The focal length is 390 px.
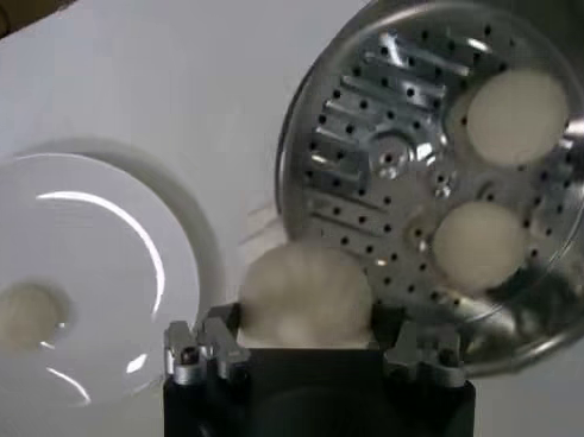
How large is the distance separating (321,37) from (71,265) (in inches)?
16.20

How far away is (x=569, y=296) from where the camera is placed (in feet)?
1.075

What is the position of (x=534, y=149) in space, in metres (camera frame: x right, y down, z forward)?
(0.192, -0.055, 0.308)

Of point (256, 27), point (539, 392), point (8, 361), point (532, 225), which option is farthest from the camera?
point (539, 392)

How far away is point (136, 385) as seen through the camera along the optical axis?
50.8 cm

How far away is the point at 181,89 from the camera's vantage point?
0.452 meters

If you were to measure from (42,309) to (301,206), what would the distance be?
1.200 feet

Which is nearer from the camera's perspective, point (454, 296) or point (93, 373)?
point (454, 296)

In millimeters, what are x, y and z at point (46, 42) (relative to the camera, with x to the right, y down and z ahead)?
(-275, -198, 431)

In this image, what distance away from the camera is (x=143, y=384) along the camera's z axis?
50.8cm

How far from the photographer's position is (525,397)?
57.7cm

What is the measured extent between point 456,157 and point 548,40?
0.117 m

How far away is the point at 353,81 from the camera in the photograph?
1.065 ft

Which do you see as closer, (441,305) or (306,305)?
(306,305)

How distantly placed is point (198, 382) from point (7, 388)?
0.524 metres

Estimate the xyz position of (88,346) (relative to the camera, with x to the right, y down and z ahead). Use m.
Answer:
(-0.266, 0.167, 0.502)

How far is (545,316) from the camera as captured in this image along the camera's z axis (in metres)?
0.327

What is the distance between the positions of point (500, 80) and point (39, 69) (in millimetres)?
474

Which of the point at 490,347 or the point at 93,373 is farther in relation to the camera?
the point at 93,373

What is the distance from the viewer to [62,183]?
0.451 m

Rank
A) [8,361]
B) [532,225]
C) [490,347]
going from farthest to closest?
[8,361]
[532,225]
[490,347]

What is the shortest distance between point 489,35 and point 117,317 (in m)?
0.512

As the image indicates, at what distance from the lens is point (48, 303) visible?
0.480 metres
